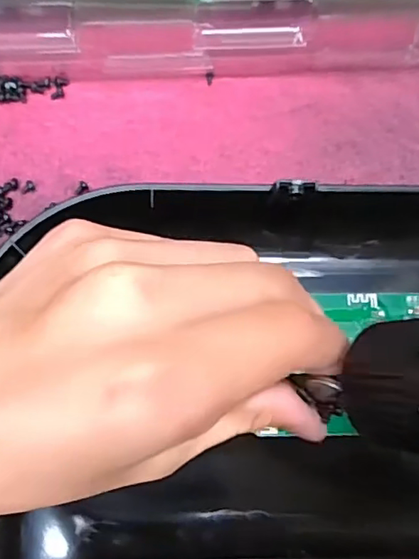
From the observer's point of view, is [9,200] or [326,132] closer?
[9,200]

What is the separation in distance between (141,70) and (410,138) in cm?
13.0

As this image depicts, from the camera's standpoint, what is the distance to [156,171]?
25.8 cm

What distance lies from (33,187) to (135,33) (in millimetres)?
83

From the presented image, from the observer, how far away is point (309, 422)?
0.169m

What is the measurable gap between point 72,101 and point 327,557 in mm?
231

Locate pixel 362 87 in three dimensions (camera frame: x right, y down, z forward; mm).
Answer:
(70, -89, 282)

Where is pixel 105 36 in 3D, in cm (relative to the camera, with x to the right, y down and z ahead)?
(-4.8, -10.9, 25.6)

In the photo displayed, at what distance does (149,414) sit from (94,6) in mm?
204

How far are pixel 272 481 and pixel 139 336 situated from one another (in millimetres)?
148

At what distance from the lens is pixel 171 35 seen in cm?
26.2

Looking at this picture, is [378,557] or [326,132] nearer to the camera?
[378,557]

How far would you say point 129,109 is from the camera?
0.860 ft

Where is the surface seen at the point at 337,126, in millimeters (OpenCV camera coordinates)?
(58, -71, 277)

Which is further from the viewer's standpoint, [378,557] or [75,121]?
[75,121]

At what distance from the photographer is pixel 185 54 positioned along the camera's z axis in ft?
0.871

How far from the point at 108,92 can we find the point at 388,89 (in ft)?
0.435

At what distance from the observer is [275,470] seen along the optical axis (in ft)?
0.789

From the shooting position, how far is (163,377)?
11.7 centimetres

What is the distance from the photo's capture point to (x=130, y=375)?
0.378ft

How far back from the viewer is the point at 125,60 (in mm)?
262
